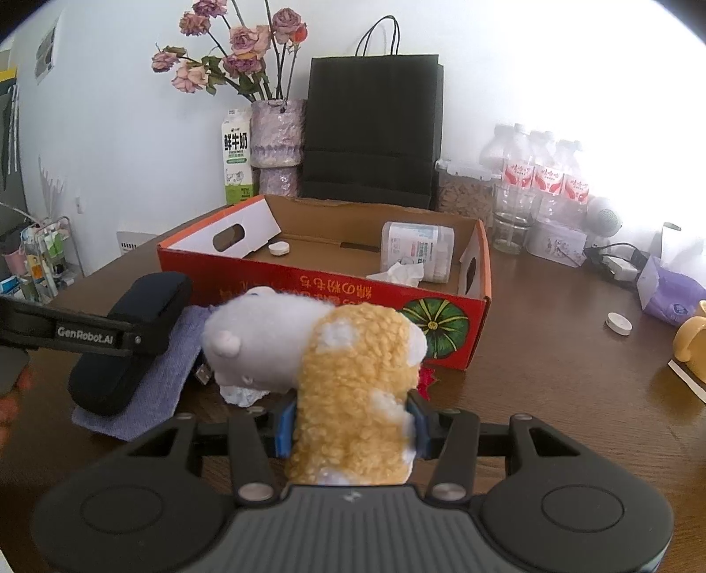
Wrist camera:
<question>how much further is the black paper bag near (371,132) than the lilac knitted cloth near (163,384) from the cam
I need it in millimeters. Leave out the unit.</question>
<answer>322</answer>
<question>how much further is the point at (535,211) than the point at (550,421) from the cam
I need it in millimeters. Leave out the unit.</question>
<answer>297</answer>
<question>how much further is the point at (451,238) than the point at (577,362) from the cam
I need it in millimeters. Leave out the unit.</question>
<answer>82</answer>
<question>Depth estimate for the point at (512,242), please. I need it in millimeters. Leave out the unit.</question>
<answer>499</answer>
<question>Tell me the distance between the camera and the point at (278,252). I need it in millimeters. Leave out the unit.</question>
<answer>442</answer>
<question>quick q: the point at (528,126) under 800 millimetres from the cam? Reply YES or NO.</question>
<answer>YES</answer>
